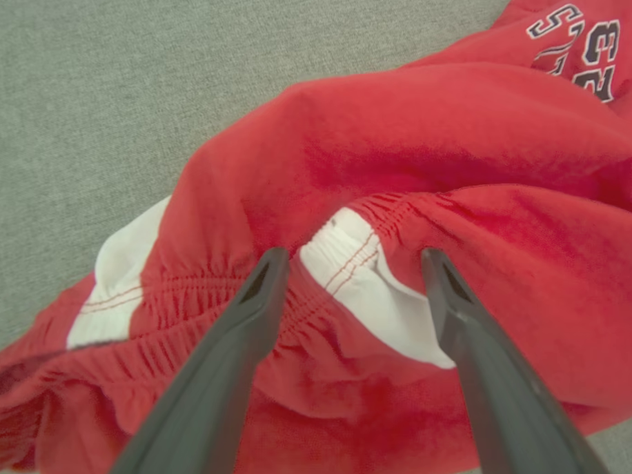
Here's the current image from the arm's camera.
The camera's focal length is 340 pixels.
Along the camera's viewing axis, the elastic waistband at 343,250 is 102 mm out.
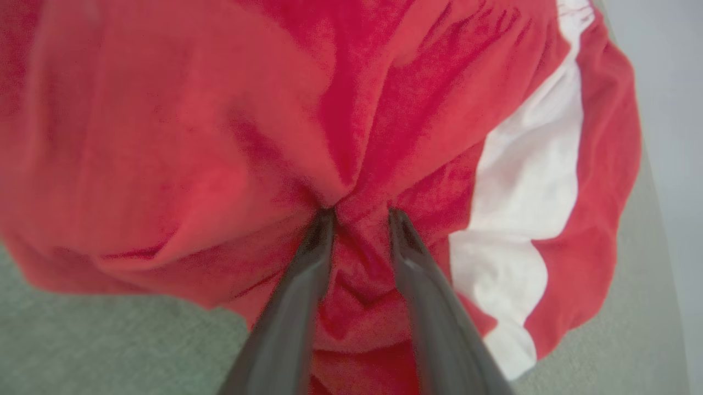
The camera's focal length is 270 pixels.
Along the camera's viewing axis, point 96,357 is 65 mm out.
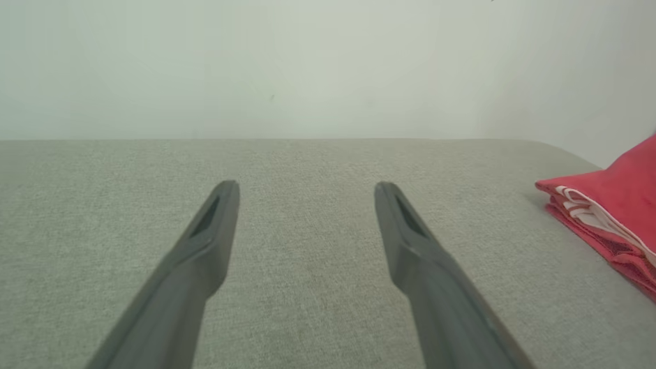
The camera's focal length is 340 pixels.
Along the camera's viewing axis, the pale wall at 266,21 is 470 mm out.
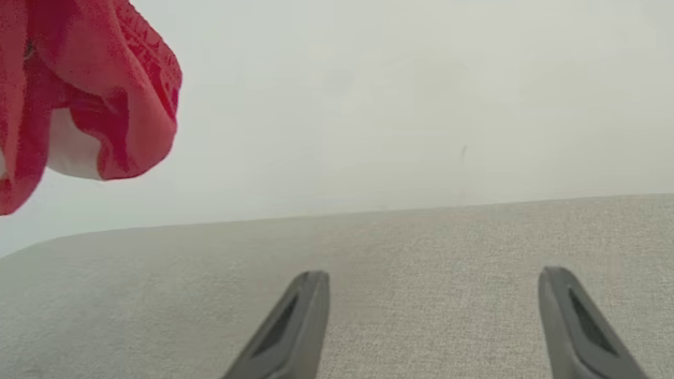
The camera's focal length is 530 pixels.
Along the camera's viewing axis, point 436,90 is 616 mm out.
